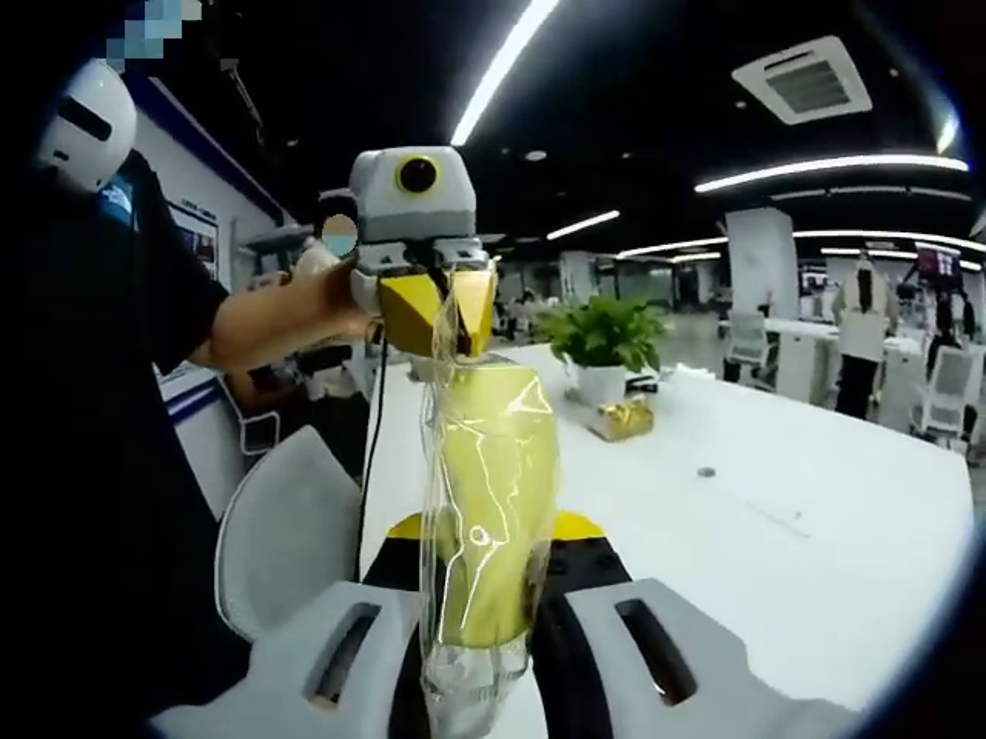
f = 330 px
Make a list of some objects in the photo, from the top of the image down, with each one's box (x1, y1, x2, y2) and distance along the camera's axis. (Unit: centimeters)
green potted plant: [539, 296, 666, 406]; 79.9 cm
white chair: [724, 311, 773, 390]; 248.2 cm
white chair: [219, 376, 280, 457]; 158.7 cm
gold tissue pack: [589, 396, 655, 442]; 68.2 cm
white chair: [214, 426, 361, 640]; 32.2 cm

